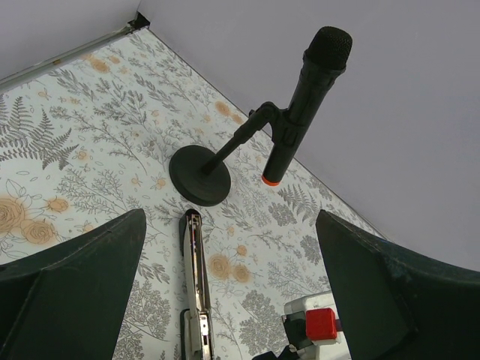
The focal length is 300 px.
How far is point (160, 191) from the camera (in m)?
0.448
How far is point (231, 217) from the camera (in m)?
0.507
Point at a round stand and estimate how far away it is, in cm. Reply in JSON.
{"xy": [205, 190], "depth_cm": 48.3}
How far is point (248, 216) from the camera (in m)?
0.533
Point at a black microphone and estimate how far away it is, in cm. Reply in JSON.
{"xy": [325, 56], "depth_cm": 31.0}
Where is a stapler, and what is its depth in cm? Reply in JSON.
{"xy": [196, 319], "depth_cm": 35.8}
